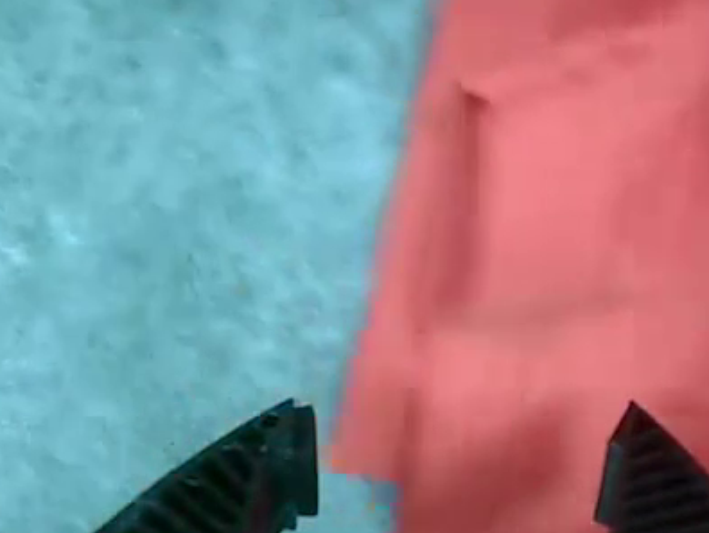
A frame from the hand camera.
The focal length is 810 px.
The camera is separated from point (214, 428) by 15.4 cm.
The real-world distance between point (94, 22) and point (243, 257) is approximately 4.1 cm.
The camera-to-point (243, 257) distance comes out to 13.6 cm.
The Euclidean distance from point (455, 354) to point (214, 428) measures 4.9 cm.
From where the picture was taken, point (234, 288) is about 13.9 cm away.
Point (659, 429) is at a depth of 12.5 cm.
